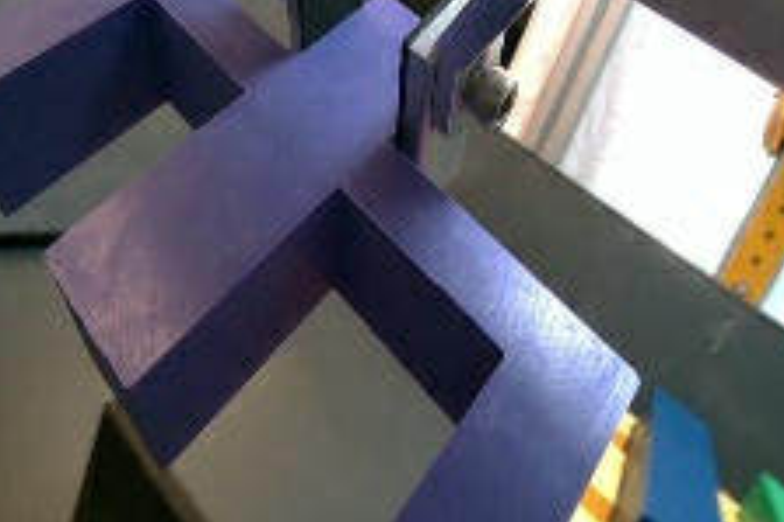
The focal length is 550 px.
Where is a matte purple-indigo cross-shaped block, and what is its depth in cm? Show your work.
Location: (197, 271)
Opposite edges: (129, 415), (460, 211)
Size in pixels = sqrt((460 - 129)**2 + (415 - 211)**2) = 389 px
Real size ~ 9.7 cm
Depth = focal length * real size / size in pixels = 550 * 9.7 / 389 = 13.7 cm
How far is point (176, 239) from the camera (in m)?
0.15
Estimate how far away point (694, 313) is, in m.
0.47
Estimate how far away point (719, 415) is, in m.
0.45
